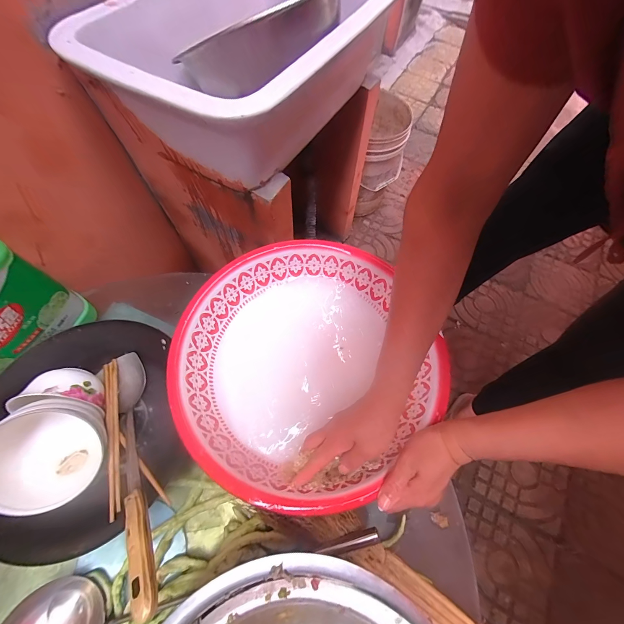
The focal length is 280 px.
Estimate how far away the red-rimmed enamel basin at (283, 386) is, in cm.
45.2
